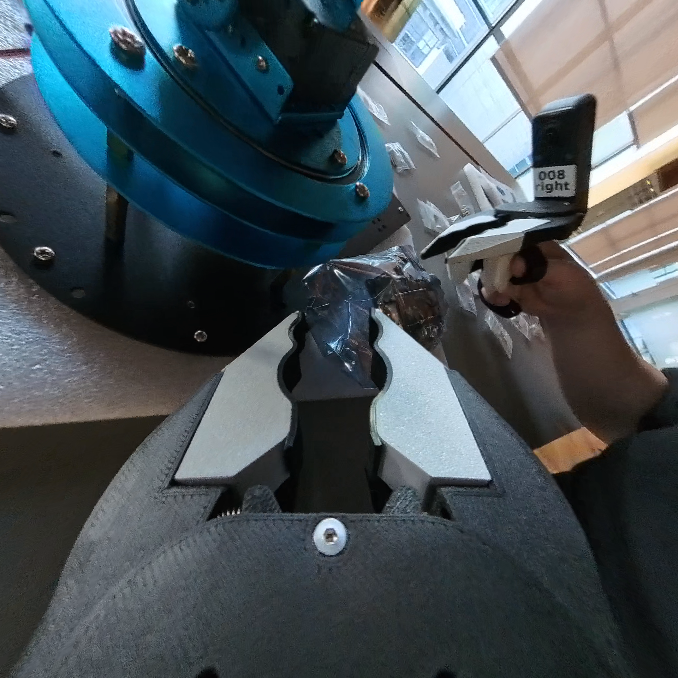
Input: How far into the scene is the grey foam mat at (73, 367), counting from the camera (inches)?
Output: 3.8
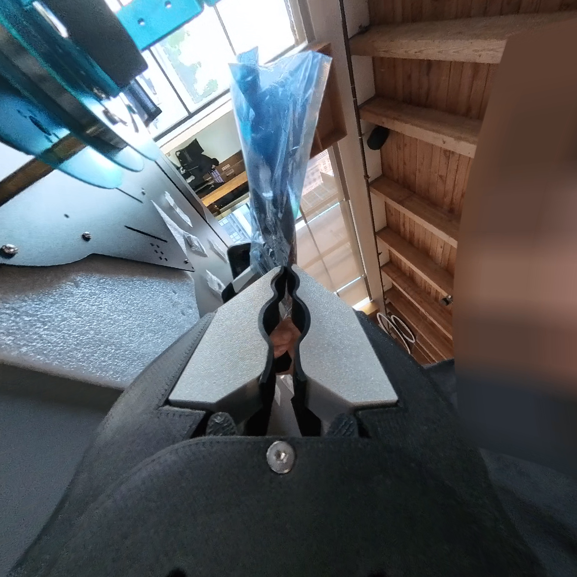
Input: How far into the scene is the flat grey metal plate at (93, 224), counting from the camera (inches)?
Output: 6.8
